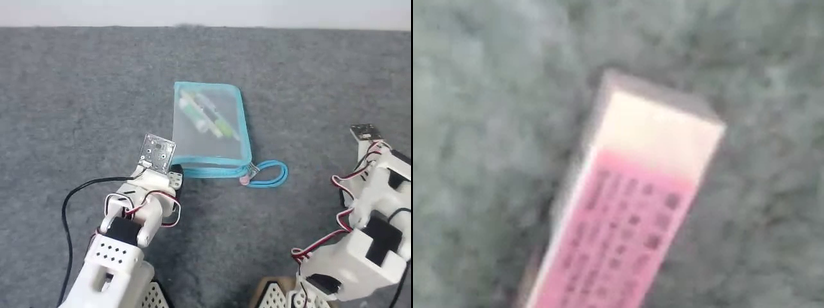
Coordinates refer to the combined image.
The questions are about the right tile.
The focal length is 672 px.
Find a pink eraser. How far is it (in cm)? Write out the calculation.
Location: (608, 253)
Edge pixels: (544, 247), (647, 287)
Apparent span = √((647 - 544)² + (287 - 247)²) = 110 px
Real span ≈ 1.7 cm
Depth = focal length · real span / apparent span = 672 · 1.7 / 110 = 10.4 cm
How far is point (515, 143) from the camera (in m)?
0.106
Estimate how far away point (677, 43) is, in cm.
9.8
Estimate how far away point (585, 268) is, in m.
0.101
